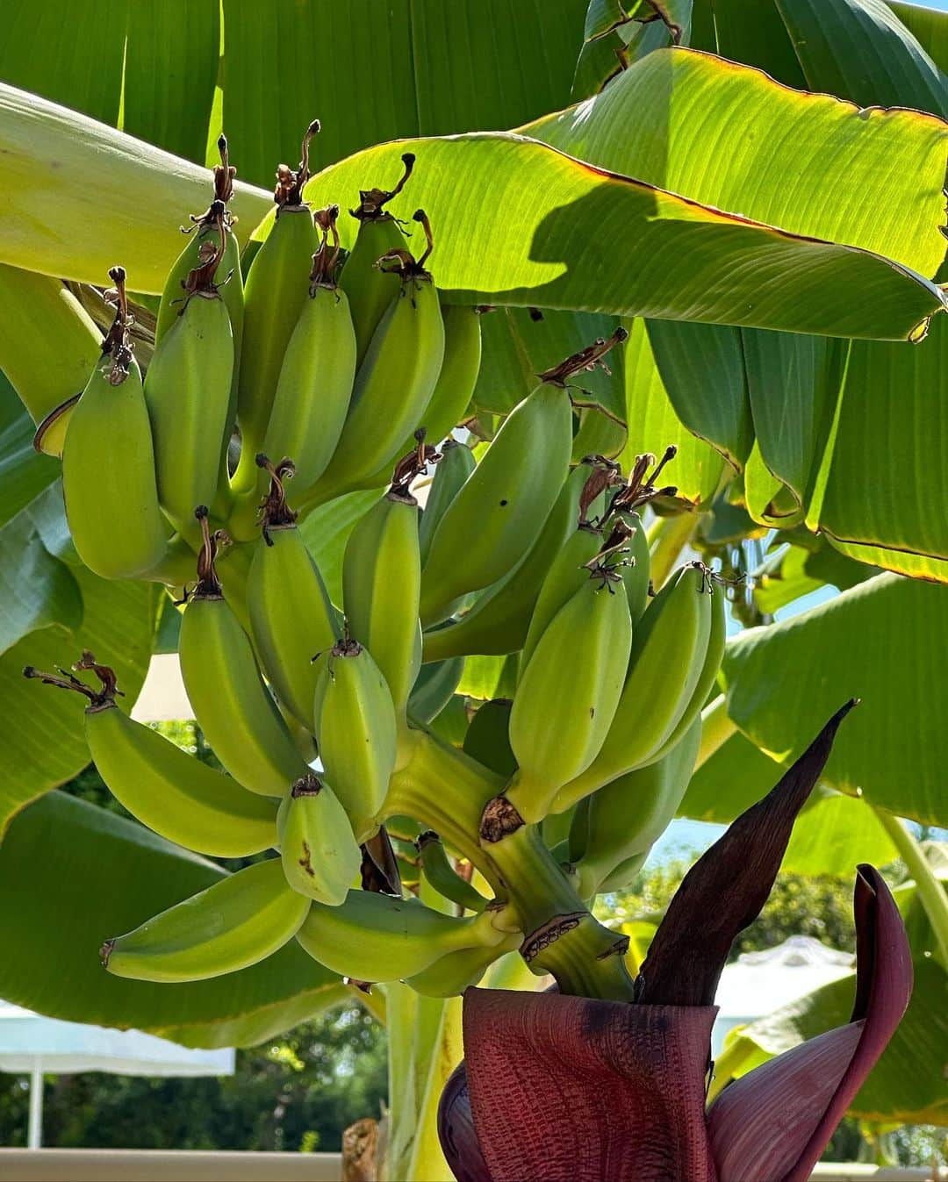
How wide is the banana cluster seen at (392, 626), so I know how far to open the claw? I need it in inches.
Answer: 10.3 in.
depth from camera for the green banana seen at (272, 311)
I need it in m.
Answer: 0.754 m.
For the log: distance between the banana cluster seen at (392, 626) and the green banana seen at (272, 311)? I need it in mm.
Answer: 144 mm.
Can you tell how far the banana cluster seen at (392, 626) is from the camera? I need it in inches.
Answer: 28.1 in.
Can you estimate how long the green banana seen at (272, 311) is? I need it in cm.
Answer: 17.4 cm.
